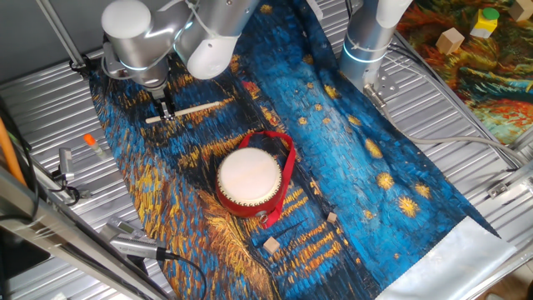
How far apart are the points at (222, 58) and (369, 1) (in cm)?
40.0
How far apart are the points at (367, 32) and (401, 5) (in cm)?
10.8
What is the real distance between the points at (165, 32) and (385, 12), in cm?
51.4
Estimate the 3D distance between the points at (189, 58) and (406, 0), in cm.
53.6
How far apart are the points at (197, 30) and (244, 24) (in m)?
0.092
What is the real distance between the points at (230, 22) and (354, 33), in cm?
44.0
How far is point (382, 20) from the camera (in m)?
0.943
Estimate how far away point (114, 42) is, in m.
0.775
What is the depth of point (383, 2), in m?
0.886
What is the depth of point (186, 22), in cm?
77.9
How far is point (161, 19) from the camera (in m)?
0.768
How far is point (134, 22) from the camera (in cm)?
73.0
